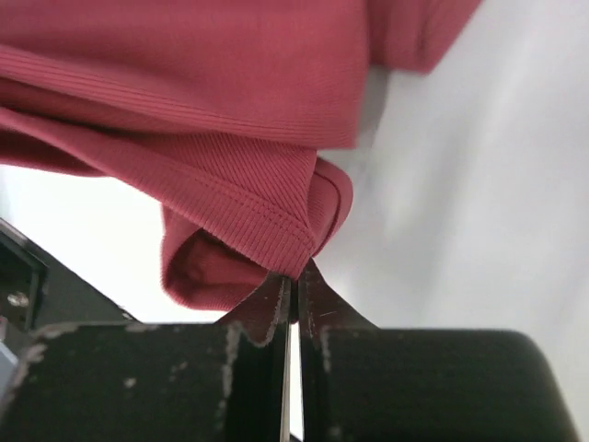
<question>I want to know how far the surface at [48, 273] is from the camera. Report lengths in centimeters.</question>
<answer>Looks like 32.2cm.</answer>
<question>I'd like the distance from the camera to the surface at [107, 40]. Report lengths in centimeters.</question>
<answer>It's about 11.9cm away.</answer>
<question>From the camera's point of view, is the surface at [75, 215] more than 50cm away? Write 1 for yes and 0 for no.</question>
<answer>0</answer>
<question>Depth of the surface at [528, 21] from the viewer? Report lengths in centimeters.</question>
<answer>The depth is 15.0cm.</answer>
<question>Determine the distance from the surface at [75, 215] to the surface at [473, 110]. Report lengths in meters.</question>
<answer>approx 0.303m</answer>
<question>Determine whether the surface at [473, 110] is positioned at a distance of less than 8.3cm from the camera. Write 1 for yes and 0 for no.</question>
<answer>0</answer>
